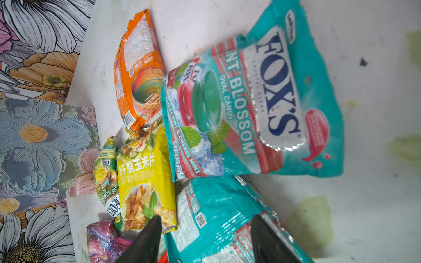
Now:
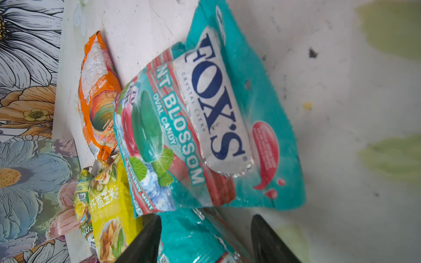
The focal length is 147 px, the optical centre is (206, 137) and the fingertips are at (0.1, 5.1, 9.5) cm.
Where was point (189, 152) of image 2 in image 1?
[244, 127]
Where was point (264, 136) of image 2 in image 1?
[316, 121]
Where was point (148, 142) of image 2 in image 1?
[207, 115]
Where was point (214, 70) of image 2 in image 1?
[282, 62]
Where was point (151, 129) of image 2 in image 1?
[212, 104]
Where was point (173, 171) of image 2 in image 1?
[227, 142]
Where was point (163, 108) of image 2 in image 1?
[228, 88]
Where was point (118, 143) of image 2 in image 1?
[166, 115]
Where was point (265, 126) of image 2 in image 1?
[318, 113]
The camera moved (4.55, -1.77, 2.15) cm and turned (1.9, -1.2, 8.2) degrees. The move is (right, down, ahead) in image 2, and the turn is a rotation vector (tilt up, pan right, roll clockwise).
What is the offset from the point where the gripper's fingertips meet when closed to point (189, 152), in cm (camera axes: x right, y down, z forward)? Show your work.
Same point in image 1: (244, 127)
Lens distortion: small
With the camera's turn undone = (244, 127) rotated by (-1.9, 1.2, -8.2) degrees = (246, 126)
Parallax in x = 246 − 189 = 57 px
Pixels from centre = 246 − 206 = 40 px
Depth = (focal length × move right − pixels from centre × move ahead) / parallax = (147 × 4.55 − 40 × 2.15) / 57 = (668.85 − 86) / 57 = 582.85 / 57 = 10.2 cm
Right of the camera = (x − centre x) × depth / focal length = (189 − 206) × 10.2 / 147 = -1.2 cm
Down from the camera = (y − centre y) × depth / focal length = (152 − 137) × 10.2 / 147 = 1.0 cm
Offset = (right, down, depth) − fingertips = (-1.2, 1.0, 10.2) − (0.1, 5.1, 9.5) = (-1.3, -4.1, 0.7) cm
Would the fingertips close on that exact spot? no
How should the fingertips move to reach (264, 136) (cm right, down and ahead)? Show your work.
Same point in image 1: (316, 121)
Lens distortion: small
With the camera's turn undone = (316, 121) rotated by (-1.9, 1.2, -8.2) degrees = (317, 110)
Parallax in x = 317 − 264 = 53 px
Pixels from centre = 317 − 206 = 111 px
Depth = (focal length × move right − pixels from centre × move ahead) / parallax = (147 × 4.55 − 111 × 2.15) / 53 = (668.85 − 238.65) / 53 = 430.2 / 53 = 8.1 cm
Right of the camera = (x − centre x) × depth / focal length = (264 − 206) × 8.1 / 147 = 3.2 cm
Down from the camera = (y − centre y) × depth / focal length = (136 − 137) × 8.1 / 147 = -0.1 cm
Offset = (right, down, depth) − fingertips = (3.2, -0.1, 8.1) − (0.1, 5.1, 9.5) = (3.1, -5.2, -1.4) cm
Would the fingertips close on that exact spot? no
